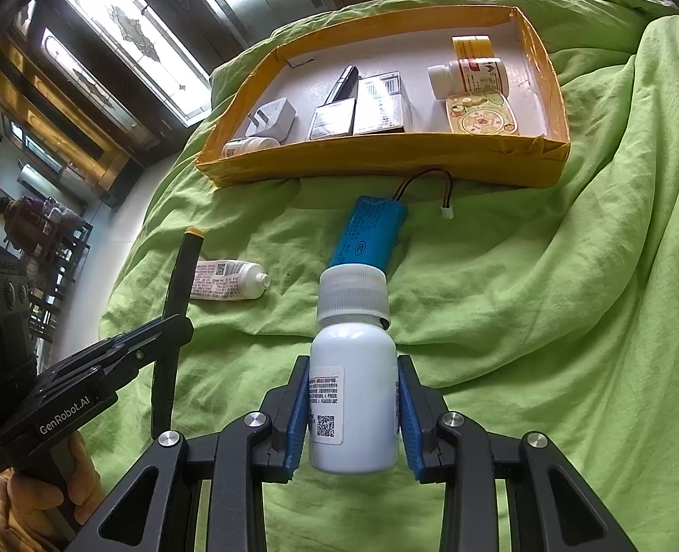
Operator: From the camera, how far is point (458, 301)? In cm, please. Leave out the unit.
Robot: 13.9
Operator: What's the camera's distance to point (444, 390)? In cm, please. Leave out the unit.
Robot: 13.0
Operator: For this image, determine the depth of point (179, 293). In cm, please. Leave out the unit.
Robot: 15.9
Operator: Need the farther of point (327, 295) and point (480, 431) from the camera.
Robot: point (327, 295)
